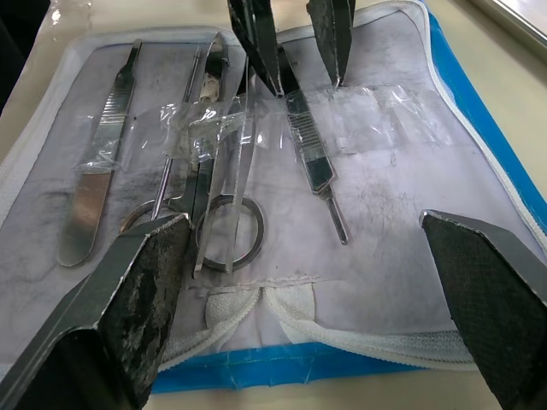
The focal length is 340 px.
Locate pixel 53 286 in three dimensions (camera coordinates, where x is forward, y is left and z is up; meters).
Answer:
(0.096, 0.064, -0.024)

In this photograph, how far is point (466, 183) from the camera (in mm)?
108

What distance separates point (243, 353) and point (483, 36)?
179 millimetres

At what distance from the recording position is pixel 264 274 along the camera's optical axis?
0.321 feet

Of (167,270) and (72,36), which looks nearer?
(167,270)

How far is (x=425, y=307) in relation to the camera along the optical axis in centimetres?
8.8

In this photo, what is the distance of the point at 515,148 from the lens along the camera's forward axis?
4.56 inches

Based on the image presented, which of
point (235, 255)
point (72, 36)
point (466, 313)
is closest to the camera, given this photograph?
point (466, 313)

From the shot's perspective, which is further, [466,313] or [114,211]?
[114,211]

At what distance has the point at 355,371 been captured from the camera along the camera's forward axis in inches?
3.23

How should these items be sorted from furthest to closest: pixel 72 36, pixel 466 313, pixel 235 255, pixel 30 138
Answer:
1. pixel 72 36
2. pixel 30 138
3. pixel 235 255
4. pixel 466 313

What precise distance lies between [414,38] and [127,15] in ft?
0.539

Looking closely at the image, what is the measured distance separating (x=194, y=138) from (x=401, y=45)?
0.105 m

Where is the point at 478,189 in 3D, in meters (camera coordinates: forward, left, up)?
(0.106, -0.065, 0.004)

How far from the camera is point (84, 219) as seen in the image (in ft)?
0.360

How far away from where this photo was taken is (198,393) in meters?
0.083

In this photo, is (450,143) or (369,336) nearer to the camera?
(369,336)

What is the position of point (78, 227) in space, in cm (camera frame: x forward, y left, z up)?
(10.8, 6.3, -0.8)

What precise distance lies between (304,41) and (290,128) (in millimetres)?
64

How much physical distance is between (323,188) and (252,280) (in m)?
0.038

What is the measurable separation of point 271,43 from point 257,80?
1.7 cm

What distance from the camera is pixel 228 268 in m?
0.099

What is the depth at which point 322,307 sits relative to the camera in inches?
3.60
